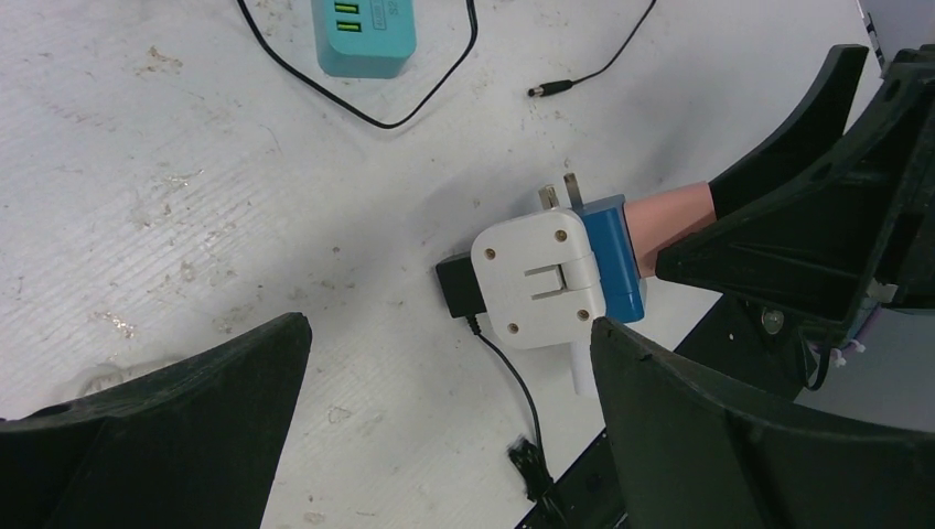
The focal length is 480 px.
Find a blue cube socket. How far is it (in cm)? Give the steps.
Position in the image: (365, 28)
Opposite edges: (315, 39), (415, 39)
Size in the image = 415 - 315 = 100 px
Actual size ~ 5.2 cm
Distance from the camera = focal length * actual size / size in the image = 480 * 5.2 / 100 = 25.0 cm
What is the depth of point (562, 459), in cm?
34.1
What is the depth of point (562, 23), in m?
0.336
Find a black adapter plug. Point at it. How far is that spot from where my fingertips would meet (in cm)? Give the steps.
Where the fingertips would meet: at (448, 324), depth ~ 14.9 cm
Black adapter plug: at (462, 294), depth ~ 27.8 cm
Ahead = object depth - fingertip depth = 27.8 - 14.9 = 12.9 cm
Right of the fingertips ~ 0.4 cm
Down from the fingertips ~ -0.3 cm
Straight-line distance = sqrt(ahead**2 + right**2 + down**2) = sqrt(12.9**2 + 0.4**2 + (-0.3)**2) = 12.9 cm
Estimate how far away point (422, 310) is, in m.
0.296
